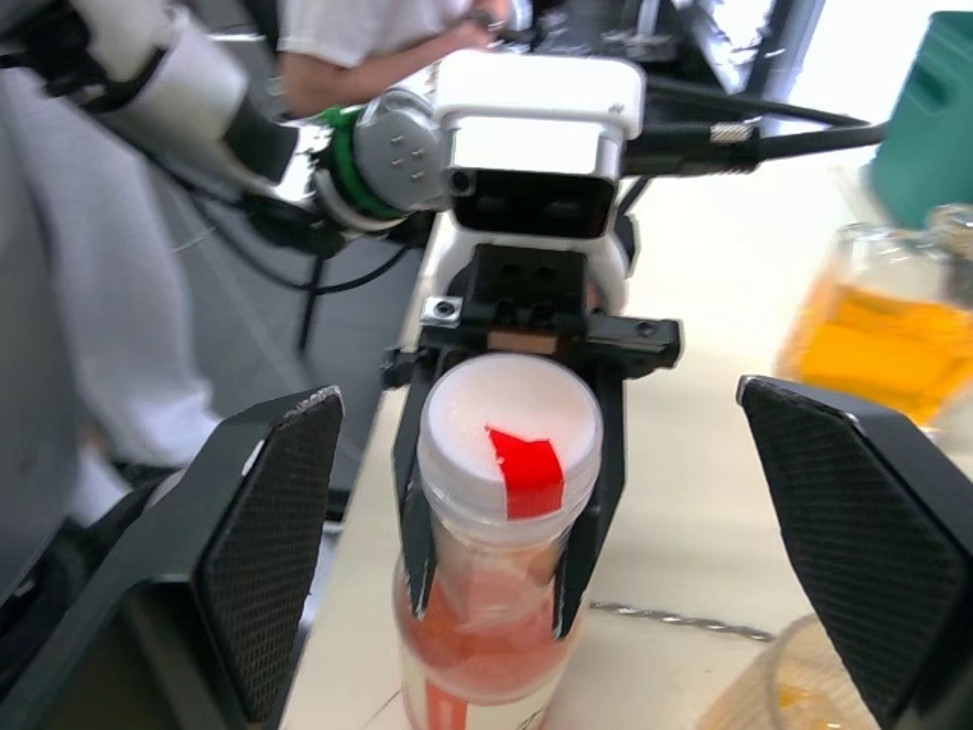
the white cap seen at <522, 396> aperture needed:
4 centimeters
